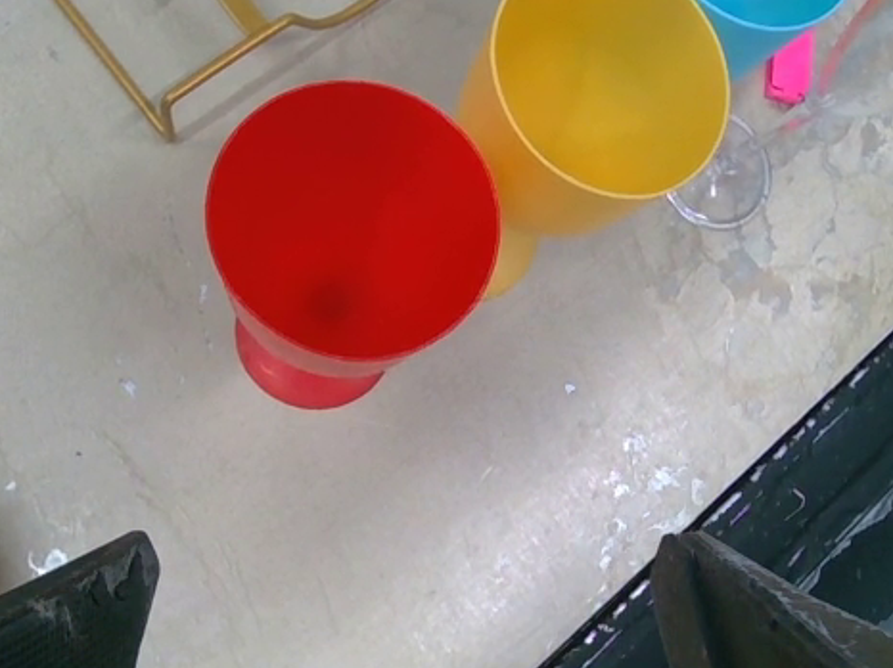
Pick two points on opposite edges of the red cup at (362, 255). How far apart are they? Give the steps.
Actual size ~ 8.3 cm
Endpoints: (315, 83), (392, 365)
Size in the image = sqrt((392 - 315)**2 + (365 - 83)**2) = 292 px
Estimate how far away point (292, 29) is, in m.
0.402
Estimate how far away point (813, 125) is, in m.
0.476
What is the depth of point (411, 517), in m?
0.397
